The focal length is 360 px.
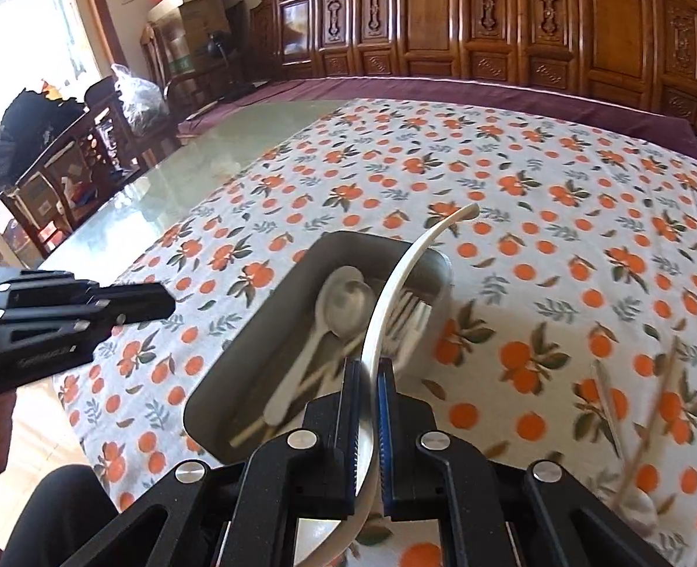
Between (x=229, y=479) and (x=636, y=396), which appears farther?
(x=636, y=396)

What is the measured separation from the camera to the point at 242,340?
25.6cm

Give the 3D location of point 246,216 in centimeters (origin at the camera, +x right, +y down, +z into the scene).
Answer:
(-14.2, -9.3, 47.8)

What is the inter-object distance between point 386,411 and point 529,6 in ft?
4.465

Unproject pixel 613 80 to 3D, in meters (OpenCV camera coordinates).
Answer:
(0.854, -0.666, 0.791)

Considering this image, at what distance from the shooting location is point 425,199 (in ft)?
1.357

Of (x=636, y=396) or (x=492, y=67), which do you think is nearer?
(x=636, y=396)

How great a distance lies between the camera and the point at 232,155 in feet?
2.179

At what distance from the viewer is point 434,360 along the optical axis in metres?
0.266

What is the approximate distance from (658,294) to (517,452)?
8.35 inches

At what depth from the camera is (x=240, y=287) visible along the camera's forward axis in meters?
0.372

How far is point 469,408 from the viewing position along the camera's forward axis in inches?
9.13

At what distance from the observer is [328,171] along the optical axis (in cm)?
51.5

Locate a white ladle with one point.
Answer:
(404, 272)

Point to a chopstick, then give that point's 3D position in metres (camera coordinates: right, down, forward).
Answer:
(655, 413), at (0.225, 0.097, 0.180)

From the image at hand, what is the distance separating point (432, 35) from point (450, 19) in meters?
0.105

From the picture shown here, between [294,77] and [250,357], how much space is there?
175.3 cm

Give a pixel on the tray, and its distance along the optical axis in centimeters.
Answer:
[230,372], 25.0 centimeters

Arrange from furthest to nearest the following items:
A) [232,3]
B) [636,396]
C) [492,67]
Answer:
[232,3], [492,67], [636,396]

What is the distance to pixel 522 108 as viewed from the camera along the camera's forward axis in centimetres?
84.8
